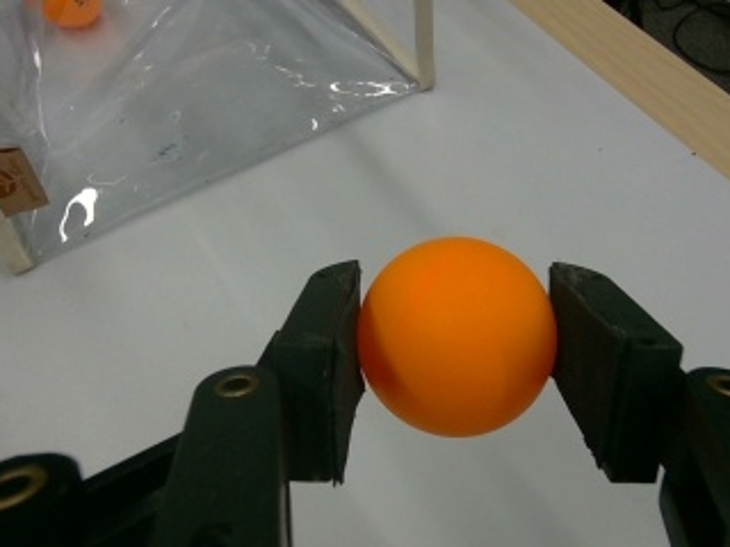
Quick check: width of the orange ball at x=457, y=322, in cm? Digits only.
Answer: 3.4
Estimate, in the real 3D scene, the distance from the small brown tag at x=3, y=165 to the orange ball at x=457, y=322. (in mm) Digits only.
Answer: 229
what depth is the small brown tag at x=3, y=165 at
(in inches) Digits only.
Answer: 8.2
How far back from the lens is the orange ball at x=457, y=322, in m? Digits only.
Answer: 0.080
